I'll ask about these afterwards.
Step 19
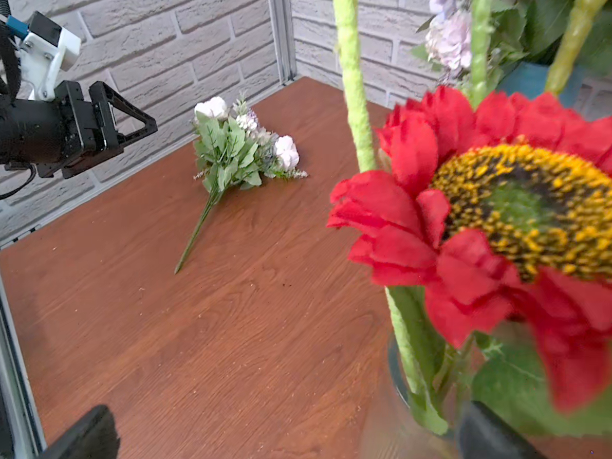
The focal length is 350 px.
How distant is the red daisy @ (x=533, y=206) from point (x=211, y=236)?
The distance from point (x=211, y=236) to the red daisy @ (x=533, y=206) is 18.6 inches.
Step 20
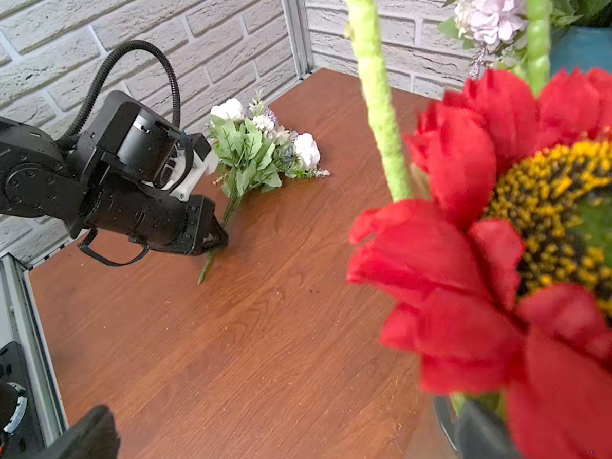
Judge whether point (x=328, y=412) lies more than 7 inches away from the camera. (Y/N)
Y
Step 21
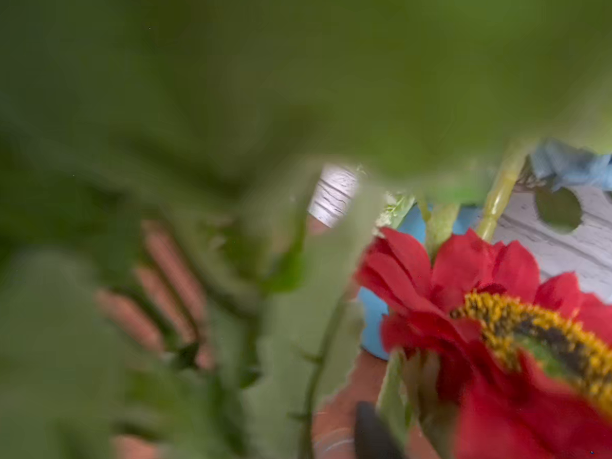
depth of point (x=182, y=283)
Point (x=182, y=283) appears at a camera distance of 2.3 inches.
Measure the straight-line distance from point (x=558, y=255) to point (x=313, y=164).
The Euclidean distance from point (x=558, y=255) to point (x=313, y=164) measures 22.2 inches.
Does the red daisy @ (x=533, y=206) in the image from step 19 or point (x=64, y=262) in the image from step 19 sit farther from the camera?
Between the red daisy @ (x=533, y=206) in the image from step 19 and point (x=64, y=262) in the image from step 19, the object deeper in the scene is point (x=64, y=262) in the image from step 19.
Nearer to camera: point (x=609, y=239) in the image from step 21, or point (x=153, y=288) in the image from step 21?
For point (x=609, y=239) in the image from step 21 versus point (x=153, y=288) in the image from step 21, closer to the camera is point (x=153, y=288) in the image from step 21.
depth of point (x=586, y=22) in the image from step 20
In camera coordinates, point (x=586, y=22) in the image from step 20 has a depth of 10.4 inches.
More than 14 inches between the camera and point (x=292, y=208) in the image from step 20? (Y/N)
Y
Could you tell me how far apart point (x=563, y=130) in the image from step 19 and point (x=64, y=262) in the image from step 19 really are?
Measured in 3D, the distance from point (x=563, y=130) in the image from step 19 to point (x=64, y=262) in the image from step 19 is 23.9 inches.
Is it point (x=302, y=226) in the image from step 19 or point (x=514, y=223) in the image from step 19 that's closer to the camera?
Comparing how far point (x=302, y=226) in the image from step 19 and point (x=514, y=223) in the image from step 19 are from the camera, the nearer is point (x=514, y=223) in the image from step 19.
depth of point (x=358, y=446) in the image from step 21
The photo places point (x=358, y=446) in the image from step 21 at a depth of 3.4 inches.
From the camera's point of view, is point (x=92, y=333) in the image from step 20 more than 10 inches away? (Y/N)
Y
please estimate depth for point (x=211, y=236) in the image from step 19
Point (x=211, y=236) in the image from step 19 has a depth from the camera of 20.4 inches.
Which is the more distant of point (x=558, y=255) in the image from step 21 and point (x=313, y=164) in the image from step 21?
When point (x=558, y=255) in the image from step 21 and point (x=313, y=164) in the image from step 21 are compared by camera distance, the farther is point (x=558, y=255) in the image from step 21.
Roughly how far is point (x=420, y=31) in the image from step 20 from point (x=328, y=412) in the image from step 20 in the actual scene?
Point (x=328, y=412) in the image from step 20 lies at a distance from point (x=420, y=31) in the image from step 20 of about 23.0 inches.
